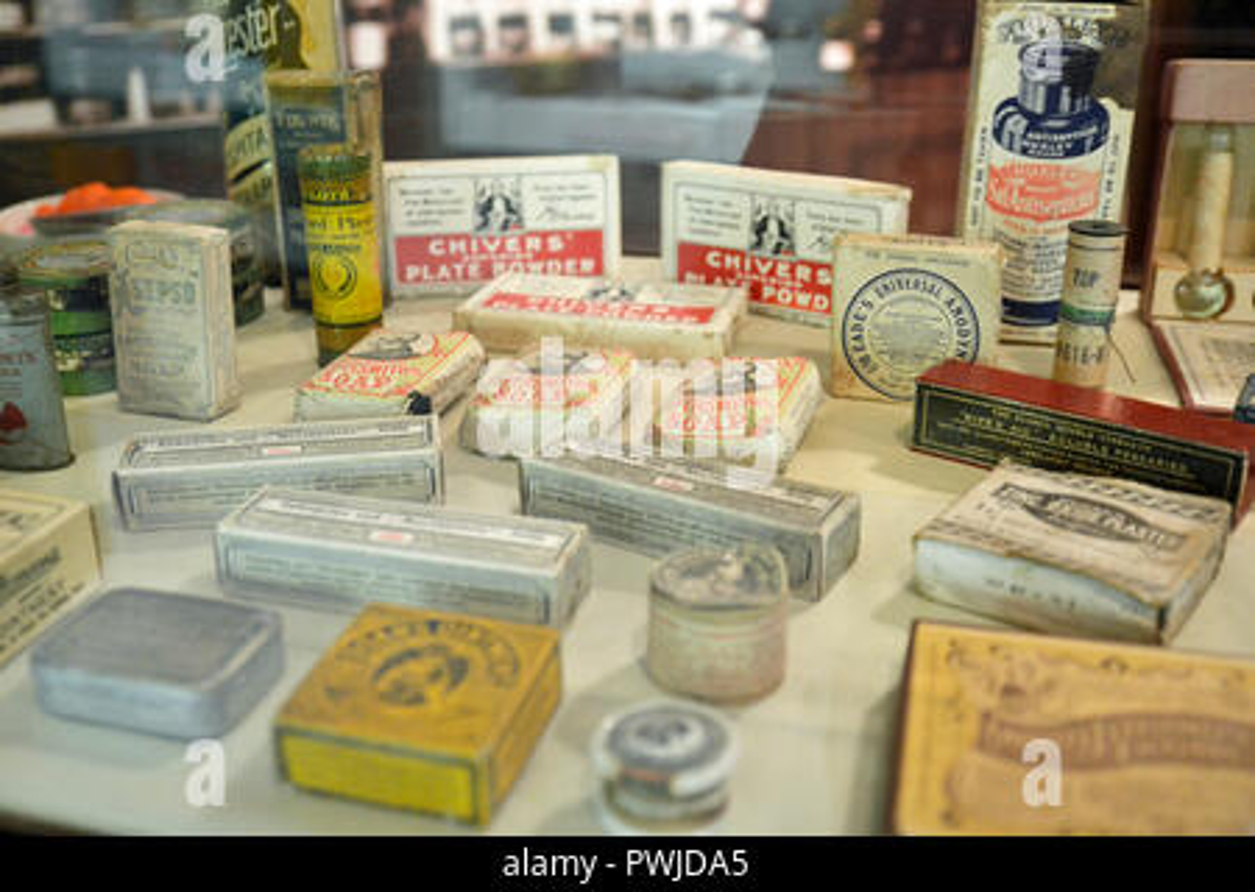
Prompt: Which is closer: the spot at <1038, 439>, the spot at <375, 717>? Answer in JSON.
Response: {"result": "spot at <375, 717>"}

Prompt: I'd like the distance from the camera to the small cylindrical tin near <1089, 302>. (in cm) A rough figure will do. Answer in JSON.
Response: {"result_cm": 89}

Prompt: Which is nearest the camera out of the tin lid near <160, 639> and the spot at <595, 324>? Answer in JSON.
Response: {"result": "tin lid near <160, 639>"}

